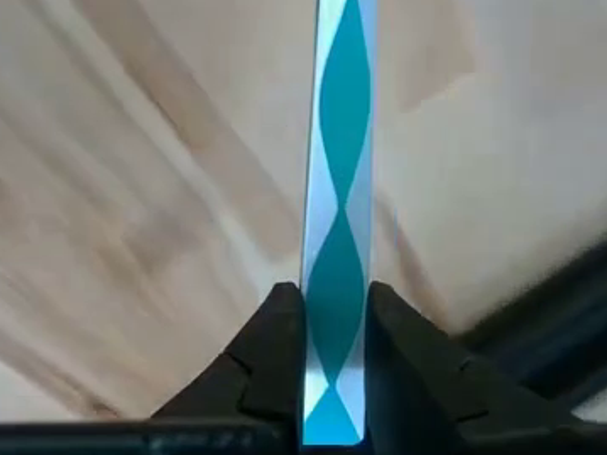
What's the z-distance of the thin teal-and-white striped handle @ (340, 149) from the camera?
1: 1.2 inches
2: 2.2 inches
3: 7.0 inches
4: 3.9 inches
4

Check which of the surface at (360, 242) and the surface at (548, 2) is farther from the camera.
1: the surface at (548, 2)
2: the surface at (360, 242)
1

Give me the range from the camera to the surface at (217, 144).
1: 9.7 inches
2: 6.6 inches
2

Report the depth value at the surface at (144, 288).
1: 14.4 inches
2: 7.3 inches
2

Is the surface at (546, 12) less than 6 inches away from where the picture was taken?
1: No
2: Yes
1

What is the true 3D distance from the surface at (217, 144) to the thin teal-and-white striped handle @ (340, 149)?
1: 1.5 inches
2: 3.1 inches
2

